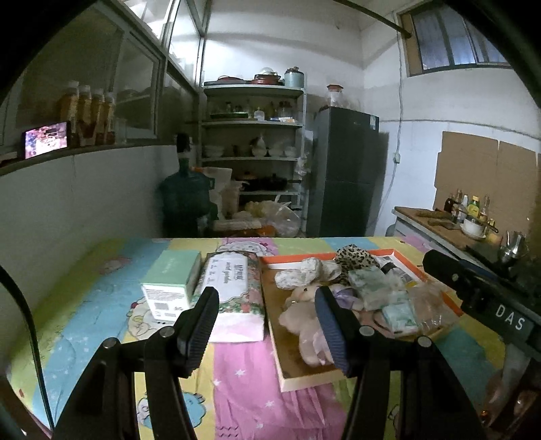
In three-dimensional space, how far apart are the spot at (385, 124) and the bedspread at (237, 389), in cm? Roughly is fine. 245 centimeters.
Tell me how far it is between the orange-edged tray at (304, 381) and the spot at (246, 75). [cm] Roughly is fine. 253 centimeters.
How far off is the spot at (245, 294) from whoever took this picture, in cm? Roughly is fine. 23 centimeters.
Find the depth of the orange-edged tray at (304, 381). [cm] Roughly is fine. 16 centimeters.
